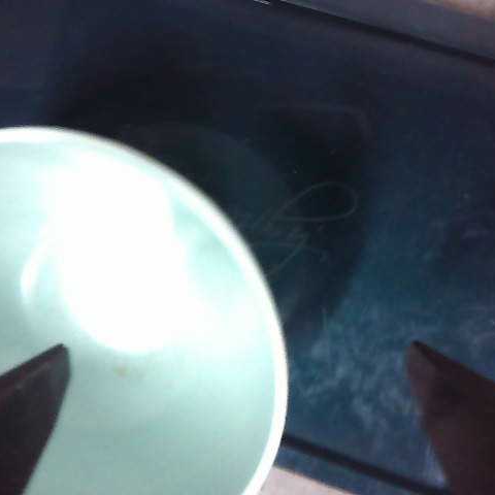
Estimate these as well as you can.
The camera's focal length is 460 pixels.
Is the plate at x=136, y=340 leftward or rightward of the gripper? left
How far does the arm still need to advance before the fingertips are even with the plate at x=136, y=340, in millimetres? about 47 millimetres
Estimate the straight-line distance from the gripper tips to the bowl at x=55, y=310. Give it in millimetres. about 87 millimetres
